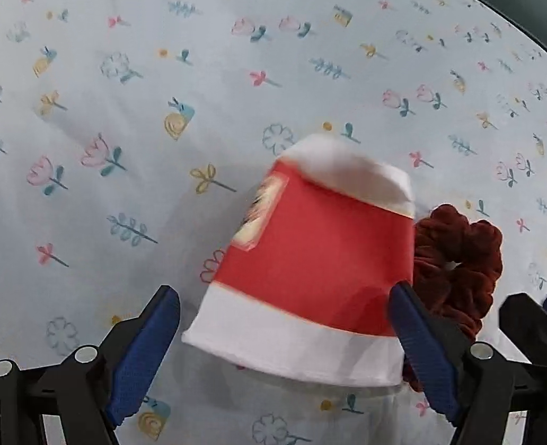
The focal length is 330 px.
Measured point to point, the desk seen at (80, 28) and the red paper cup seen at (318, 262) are 19 centimeters apart.
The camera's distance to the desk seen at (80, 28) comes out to 15 centimeters.
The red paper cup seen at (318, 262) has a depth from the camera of 11 centimeters.
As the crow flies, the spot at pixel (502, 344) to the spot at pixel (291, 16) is 24 centimeters.
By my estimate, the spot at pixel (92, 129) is 14 centimeters from the camera.
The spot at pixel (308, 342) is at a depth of 10 centimeters.
